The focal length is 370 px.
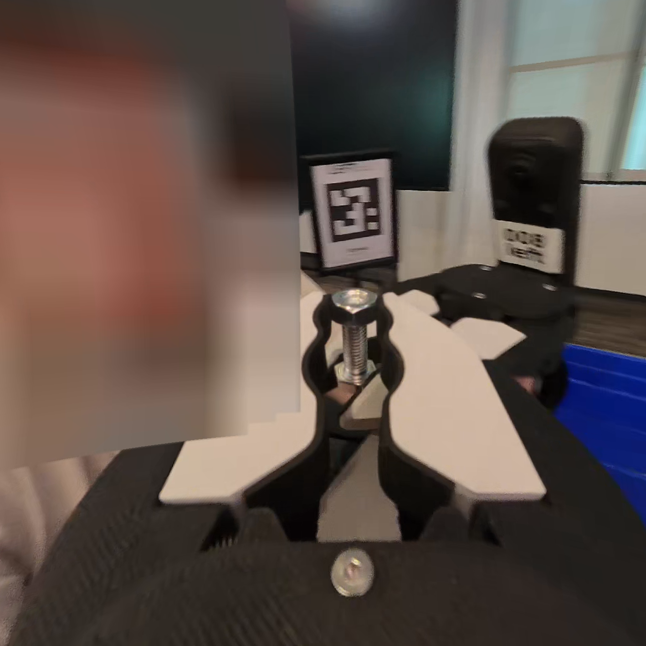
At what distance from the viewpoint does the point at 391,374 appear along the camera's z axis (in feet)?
0.33

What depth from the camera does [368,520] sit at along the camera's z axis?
1.331ft

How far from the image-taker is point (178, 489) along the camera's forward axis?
6.8 centimetres

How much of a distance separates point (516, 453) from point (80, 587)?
0.07 metres

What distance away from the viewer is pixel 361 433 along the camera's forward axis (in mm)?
559

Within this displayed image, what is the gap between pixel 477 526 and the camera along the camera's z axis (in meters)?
0.06

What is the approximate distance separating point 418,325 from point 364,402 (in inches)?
1.73

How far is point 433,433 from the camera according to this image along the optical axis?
0.07 m

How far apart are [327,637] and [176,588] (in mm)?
21

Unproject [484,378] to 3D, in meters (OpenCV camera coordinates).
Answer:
(0.040, 0.014, 0.086)

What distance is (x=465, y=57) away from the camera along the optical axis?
2.21 metres

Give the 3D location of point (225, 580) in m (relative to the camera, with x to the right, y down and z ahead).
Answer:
(-0.012, 0.035, 0.052)

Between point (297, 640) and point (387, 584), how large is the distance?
13 mm

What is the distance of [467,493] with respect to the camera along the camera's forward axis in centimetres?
6.2

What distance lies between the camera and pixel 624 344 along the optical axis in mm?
1894

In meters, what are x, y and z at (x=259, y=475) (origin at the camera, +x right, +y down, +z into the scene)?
(-0.011, 0.028, 0.069)

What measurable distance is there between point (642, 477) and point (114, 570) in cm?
40.3
